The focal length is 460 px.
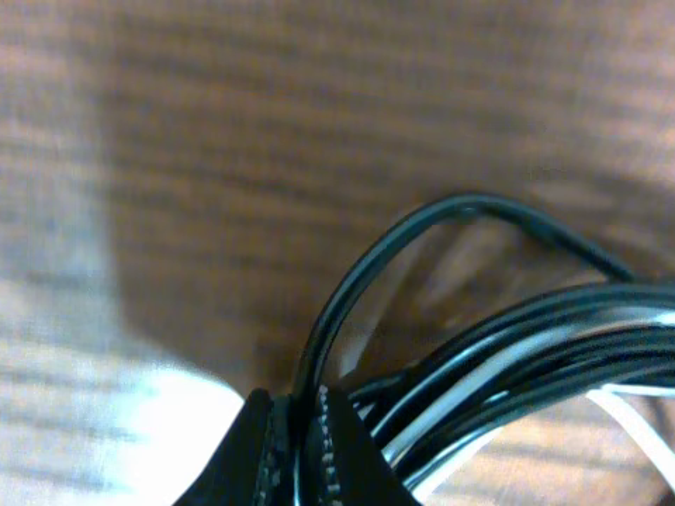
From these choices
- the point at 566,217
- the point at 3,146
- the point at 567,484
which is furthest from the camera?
the point at 567,484

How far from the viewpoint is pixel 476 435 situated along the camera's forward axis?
95mm

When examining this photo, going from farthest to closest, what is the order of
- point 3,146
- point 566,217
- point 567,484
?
1. point 567,484
2. point 566,217
3. point 3,146

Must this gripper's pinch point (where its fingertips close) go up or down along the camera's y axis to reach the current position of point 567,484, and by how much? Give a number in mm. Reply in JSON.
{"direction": "down", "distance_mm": 24}

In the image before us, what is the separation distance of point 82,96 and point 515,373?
0.315 feet

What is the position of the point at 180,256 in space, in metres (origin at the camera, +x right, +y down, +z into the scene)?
(-0.030, 0.001, 0.085)

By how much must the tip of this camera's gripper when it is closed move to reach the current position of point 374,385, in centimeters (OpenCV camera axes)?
(1.6, -0.6, 0.2)

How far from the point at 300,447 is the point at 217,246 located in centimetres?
4.2

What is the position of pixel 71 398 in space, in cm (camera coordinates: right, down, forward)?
(-5.5, 3.0, 9.0)

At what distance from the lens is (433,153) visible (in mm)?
87

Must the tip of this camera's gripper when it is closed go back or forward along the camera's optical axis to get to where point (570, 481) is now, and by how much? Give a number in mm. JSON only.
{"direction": "forward", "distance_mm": 24}

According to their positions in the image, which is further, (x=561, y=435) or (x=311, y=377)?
(x=561, y=435)

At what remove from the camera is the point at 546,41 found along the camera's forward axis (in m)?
0.084

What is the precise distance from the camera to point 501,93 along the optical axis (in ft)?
0.279

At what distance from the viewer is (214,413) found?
0.317 ft

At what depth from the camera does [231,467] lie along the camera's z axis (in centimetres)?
6.2

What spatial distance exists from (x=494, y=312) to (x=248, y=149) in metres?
0.061

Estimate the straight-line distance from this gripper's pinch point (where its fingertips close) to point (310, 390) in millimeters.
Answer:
7

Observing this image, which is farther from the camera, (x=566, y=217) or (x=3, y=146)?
(x=566, y=217)

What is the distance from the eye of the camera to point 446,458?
0.315 feet

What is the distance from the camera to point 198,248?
0.085 meters

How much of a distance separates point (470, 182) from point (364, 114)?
2.4 cm

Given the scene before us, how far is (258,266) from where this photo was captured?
0.088m

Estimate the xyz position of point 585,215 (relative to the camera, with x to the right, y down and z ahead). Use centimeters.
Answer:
(5.0, -0.7, 9.6)

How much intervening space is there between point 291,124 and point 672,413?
0.113 m

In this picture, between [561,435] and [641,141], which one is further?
[561,435]
